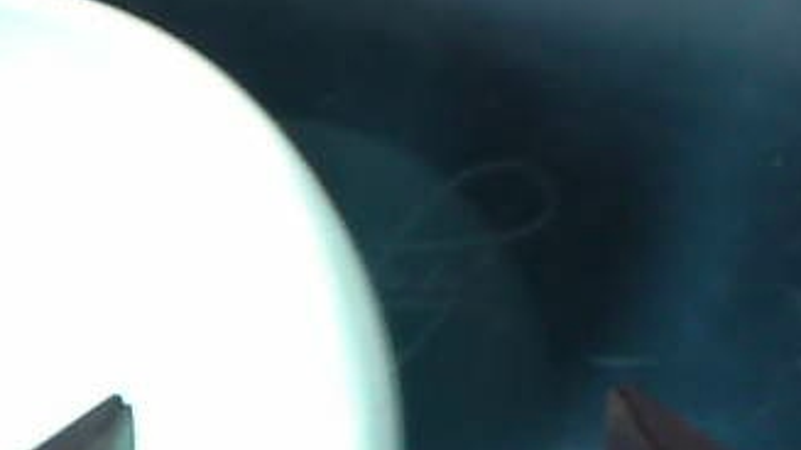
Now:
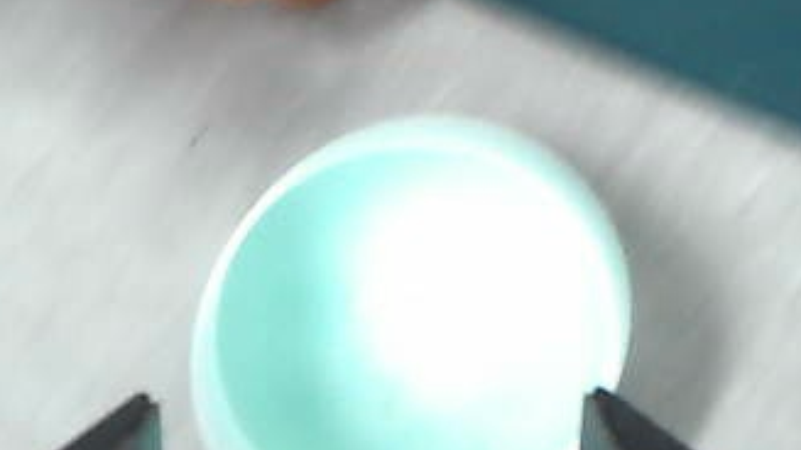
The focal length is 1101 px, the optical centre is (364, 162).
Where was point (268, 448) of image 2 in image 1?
out of view
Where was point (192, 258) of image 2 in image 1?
out of view
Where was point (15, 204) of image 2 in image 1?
out of view
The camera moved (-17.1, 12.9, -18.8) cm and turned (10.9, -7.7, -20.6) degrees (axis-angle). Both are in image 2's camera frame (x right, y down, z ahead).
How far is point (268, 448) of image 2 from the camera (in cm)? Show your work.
In image 1: out of view, so can't triangulate
Depth by eye ≈ 31.6 cm
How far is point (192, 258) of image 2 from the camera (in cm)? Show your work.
In image 1: out of view, so can't triangulate
Depth by eye ≈ 39.6 cm
